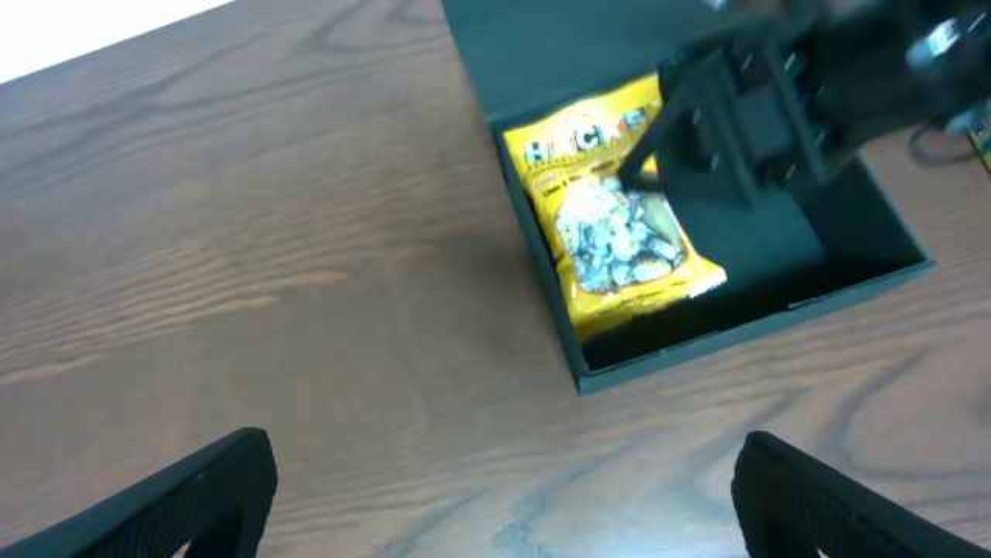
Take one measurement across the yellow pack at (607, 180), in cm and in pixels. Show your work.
Real span ≈ 15.7 cm
Endpoints: (578, 101), (655, 309)
Span in the image = √((655 − 578)² + (309 − 101)²) = 222 px
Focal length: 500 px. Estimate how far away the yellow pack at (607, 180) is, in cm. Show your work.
Distance from the camera = focal length × real span / span in the image = 500 × 15.7 / 222 = 35.4 cm
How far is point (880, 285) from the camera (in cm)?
28.2
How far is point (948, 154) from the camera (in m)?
0.363
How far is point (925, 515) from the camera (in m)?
0.296
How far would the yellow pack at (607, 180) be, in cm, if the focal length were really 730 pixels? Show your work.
Distance from the camera = focal length × real span / span in the image = 730 × 15.7 / 222 = 51.6 cm
